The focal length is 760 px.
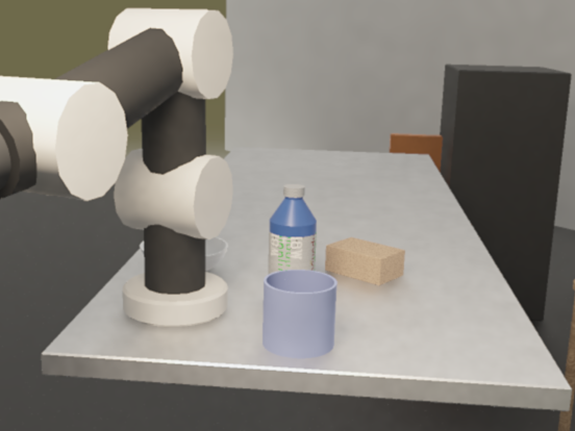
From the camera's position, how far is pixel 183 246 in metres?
1.00

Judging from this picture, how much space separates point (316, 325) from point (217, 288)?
187mm

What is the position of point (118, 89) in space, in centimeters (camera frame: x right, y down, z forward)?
(-17.5, -13.1, 78.6)

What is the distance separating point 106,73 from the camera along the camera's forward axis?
788mm

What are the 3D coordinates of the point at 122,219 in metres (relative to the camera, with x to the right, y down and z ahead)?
(-0.220, 0.005, 1.014)

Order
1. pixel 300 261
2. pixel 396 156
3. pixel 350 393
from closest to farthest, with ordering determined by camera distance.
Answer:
pixel 350 393 < pixel 300 261 < pixel 396 156

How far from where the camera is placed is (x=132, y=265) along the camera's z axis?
1237 mm

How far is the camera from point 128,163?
3.275ft

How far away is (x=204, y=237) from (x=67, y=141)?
344mm

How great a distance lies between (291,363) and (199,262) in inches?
8.08

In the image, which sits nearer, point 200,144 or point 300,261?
point 200,144

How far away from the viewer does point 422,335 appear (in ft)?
3.27

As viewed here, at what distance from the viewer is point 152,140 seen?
38.10 inches

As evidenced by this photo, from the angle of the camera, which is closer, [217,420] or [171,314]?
[171,314]

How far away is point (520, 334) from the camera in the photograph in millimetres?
1011

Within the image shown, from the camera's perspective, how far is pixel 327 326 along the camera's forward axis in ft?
3.03

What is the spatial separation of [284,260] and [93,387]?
1.40 metres
